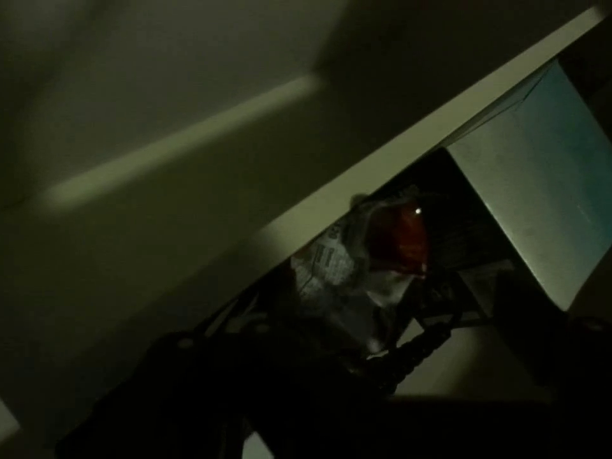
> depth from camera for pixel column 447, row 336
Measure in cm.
27.9cm
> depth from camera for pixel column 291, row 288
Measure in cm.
14.8cm
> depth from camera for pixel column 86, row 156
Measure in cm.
47.1cm
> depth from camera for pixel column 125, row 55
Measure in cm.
35.1cm
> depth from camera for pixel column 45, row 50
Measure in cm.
28.9cm
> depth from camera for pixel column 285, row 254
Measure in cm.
15.2cm
